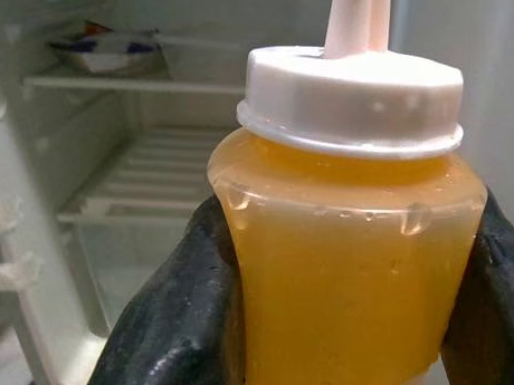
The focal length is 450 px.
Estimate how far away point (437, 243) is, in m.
0.064
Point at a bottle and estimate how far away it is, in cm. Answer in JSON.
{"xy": [353, 207], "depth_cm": 5.9}
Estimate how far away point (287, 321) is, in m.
0.067
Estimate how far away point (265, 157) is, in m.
0.068
